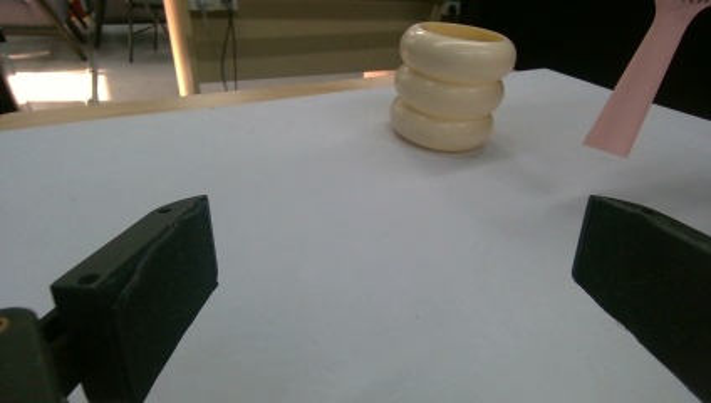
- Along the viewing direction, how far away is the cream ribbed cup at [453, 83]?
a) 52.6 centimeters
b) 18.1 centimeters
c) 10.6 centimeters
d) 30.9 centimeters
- d
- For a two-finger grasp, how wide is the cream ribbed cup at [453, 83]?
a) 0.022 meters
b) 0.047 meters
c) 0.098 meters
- c
